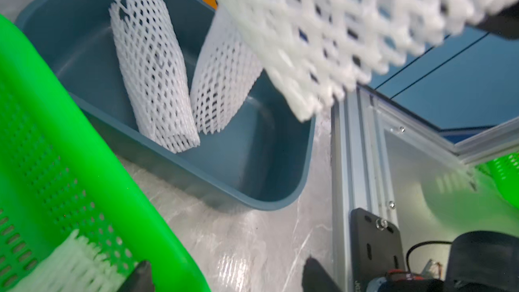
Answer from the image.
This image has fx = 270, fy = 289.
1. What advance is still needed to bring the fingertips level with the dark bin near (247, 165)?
around 17.0 cm
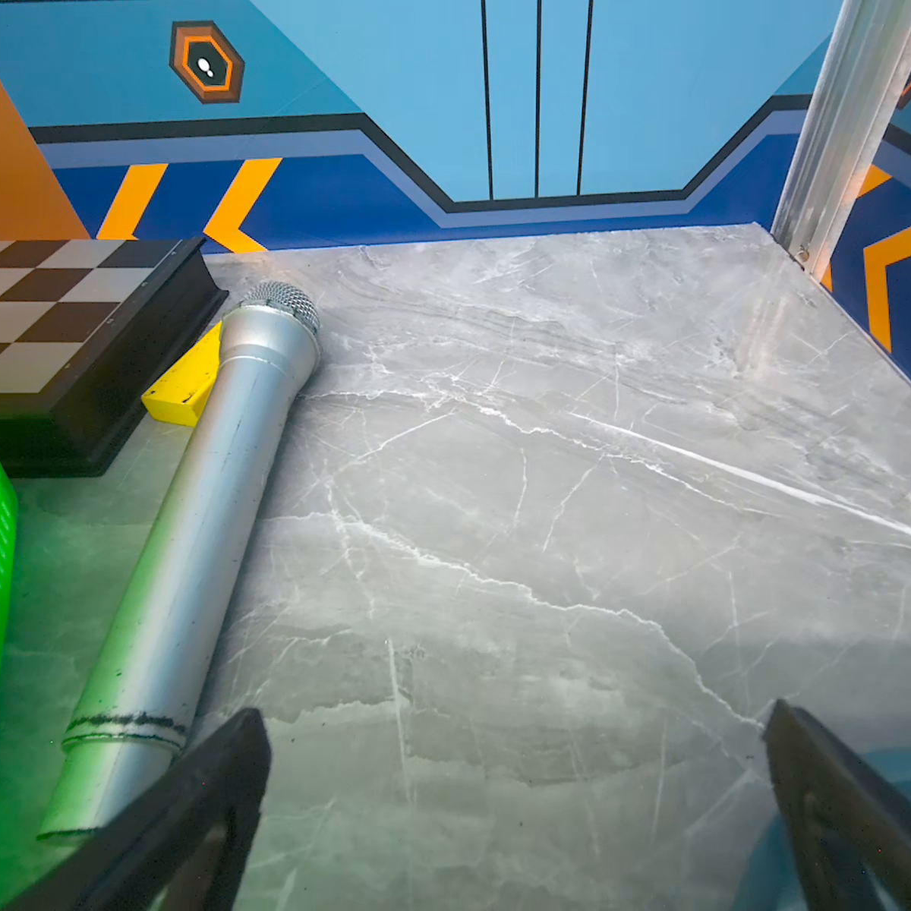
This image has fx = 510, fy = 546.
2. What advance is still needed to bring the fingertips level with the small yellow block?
around 17.7 cm
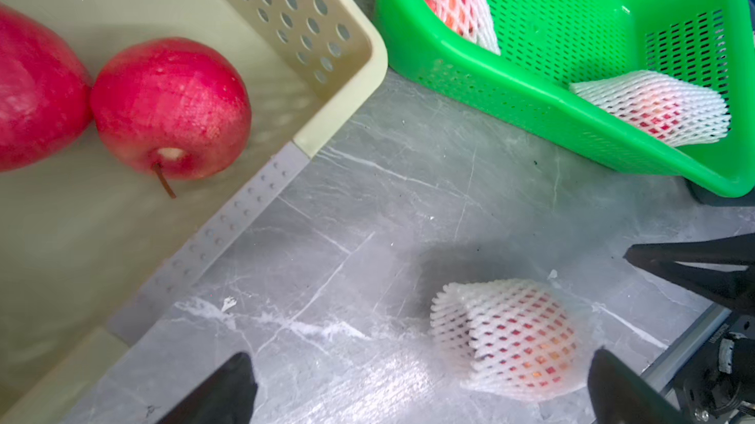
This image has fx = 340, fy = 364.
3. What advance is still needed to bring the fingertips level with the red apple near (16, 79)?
around 6.2 cm
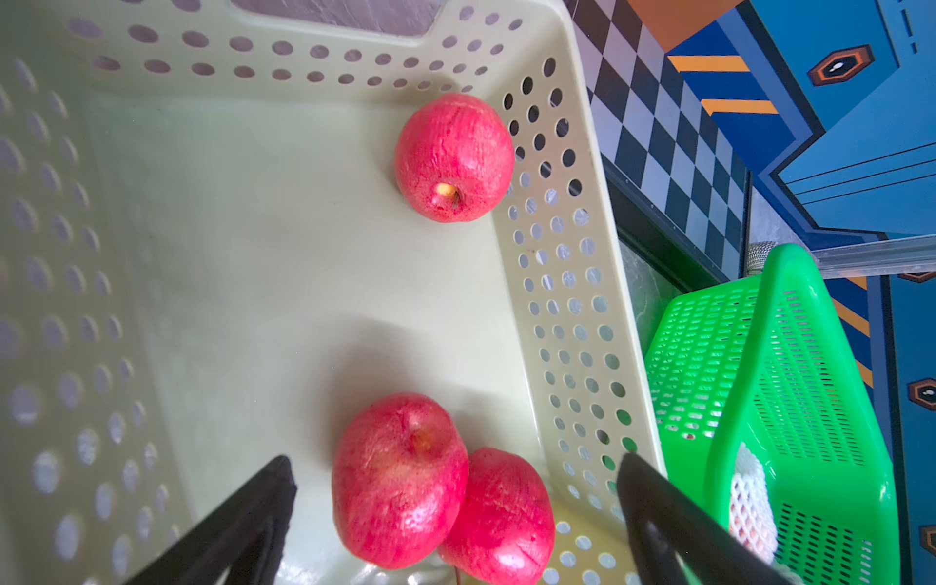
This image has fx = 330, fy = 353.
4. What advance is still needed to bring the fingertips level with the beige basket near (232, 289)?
around 7.0 cm
